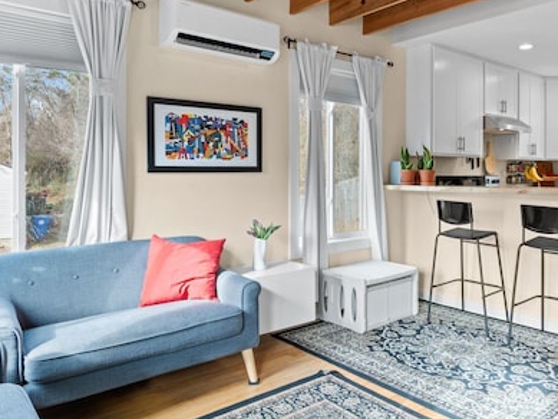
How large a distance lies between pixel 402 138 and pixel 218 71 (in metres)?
2.06

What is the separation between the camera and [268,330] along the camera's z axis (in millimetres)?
3380

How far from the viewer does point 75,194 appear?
2.99 m

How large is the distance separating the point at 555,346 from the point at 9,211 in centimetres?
360

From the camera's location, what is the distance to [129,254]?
117 inches

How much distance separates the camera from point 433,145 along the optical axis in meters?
4.51

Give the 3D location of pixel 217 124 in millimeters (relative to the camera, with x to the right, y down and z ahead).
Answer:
(-433, -614, 3496)

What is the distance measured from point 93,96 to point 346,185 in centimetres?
231

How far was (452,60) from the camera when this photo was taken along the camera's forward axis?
182 inches

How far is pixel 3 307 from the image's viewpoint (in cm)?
241

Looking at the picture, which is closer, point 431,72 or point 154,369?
point 154,369

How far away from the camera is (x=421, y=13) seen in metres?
3.80

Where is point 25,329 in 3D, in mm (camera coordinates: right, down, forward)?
(-1282, 604, 2623)

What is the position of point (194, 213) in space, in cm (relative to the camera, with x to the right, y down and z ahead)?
(-58, 2, 345)

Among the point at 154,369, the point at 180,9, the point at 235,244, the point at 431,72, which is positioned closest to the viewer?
the point at 154,369

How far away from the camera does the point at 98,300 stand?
2.84 meters

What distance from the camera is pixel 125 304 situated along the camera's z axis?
2915mm

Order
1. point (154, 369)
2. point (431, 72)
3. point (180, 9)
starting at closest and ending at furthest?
point (154, 369)
point (180, 9)
point (431, 72)

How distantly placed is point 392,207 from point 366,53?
4.83 feet

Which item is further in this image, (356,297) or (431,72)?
(431,72)

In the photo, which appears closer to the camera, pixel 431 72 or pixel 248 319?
pixel 248 319

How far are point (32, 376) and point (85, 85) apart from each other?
5.74 feet

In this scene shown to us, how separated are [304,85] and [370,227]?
1.44 metres
